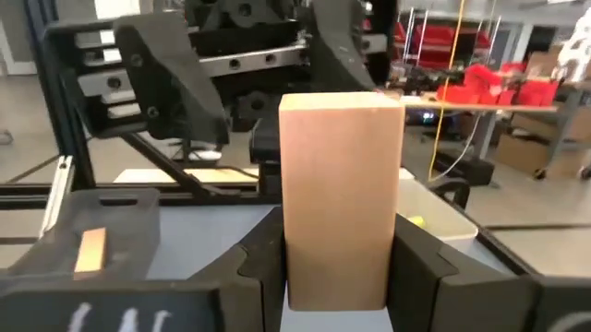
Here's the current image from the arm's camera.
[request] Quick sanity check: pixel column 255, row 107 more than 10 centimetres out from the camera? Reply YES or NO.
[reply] YES
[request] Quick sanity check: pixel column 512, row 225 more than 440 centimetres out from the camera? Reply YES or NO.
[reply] NO
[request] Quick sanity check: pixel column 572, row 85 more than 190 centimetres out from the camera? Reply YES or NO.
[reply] YES
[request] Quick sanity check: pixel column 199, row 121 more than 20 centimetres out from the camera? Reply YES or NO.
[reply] NO
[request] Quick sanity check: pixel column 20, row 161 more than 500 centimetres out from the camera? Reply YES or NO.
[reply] NO
